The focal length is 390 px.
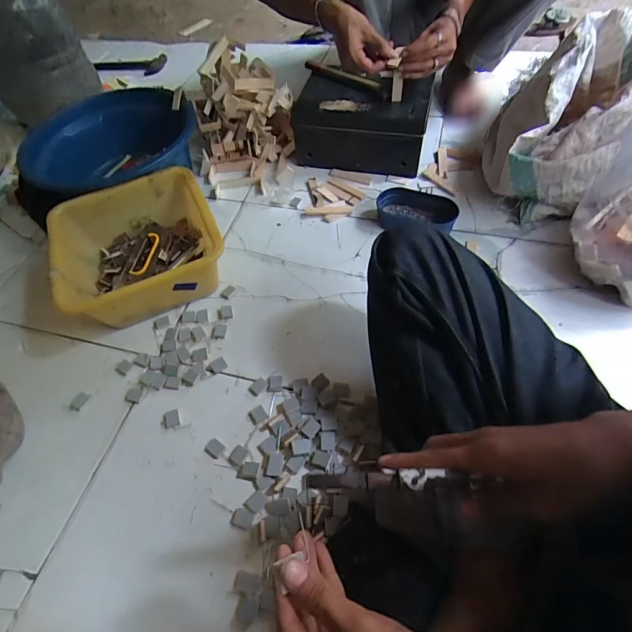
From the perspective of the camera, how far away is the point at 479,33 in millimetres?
835

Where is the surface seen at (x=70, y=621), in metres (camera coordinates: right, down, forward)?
(-0.291, 0.362, 0.459)

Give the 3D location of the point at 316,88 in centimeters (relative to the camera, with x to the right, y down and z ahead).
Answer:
(0.1, -48.8, 83.1)

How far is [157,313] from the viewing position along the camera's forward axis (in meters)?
0.691

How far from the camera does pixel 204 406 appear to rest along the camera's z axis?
23.49 inches

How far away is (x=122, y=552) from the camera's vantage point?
0.493m

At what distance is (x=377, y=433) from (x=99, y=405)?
0.430 m

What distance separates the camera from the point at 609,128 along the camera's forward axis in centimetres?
62.6

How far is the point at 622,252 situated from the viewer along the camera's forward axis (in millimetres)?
576

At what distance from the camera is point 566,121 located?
835mm

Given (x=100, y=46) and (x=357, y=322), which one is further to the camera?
(x=100, y=46)

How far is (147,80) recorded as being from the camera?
1277 mm

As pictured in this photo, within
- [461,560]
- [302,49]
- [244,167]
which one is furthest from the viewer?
[302,49]

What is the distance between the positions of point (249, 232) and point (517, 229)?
0.532 meters

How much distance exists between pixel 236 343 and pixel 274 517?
276 millimetres

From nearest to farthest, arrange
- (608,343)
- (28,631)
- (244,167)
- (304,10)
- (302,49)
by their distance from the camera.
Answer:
(28,631), (608,343), (304,10), (244,167), (302,49)

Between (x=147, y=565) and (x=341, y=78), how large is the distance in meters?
0.930

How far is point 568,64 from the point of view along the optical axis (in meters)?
0.709

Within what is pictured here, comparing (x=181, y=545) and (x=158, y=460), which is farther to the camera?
(x=158, y=460)

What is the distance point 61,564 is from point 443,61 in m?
1.003

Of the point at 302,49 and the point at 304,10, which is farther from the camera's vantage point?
the point at 302,49

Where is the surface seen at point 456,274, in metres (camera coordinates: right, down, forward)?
(0.166, -0.049, 0.456)

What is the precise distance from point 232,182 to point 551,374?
2.414 feet
